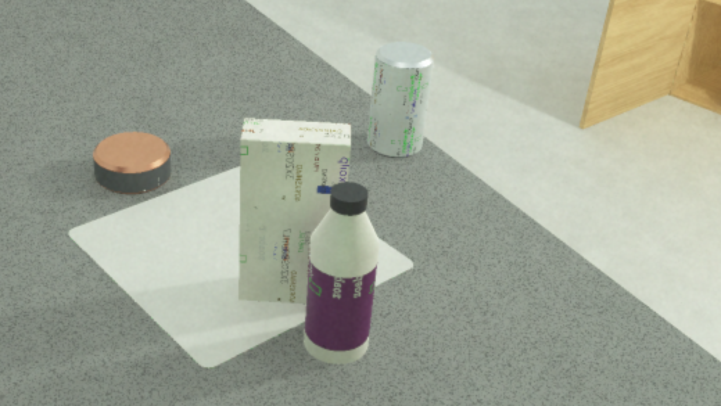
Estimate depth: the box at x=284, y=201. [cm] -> 81.7 centimeters
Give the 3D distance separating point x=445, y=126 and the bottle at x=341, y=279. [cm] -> 175.7 centimeters
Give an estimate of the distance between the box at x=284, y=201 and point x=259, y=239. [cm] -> 4.6 centimeters
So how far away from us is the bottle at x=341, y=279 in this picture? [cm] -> 76.9 centimeters
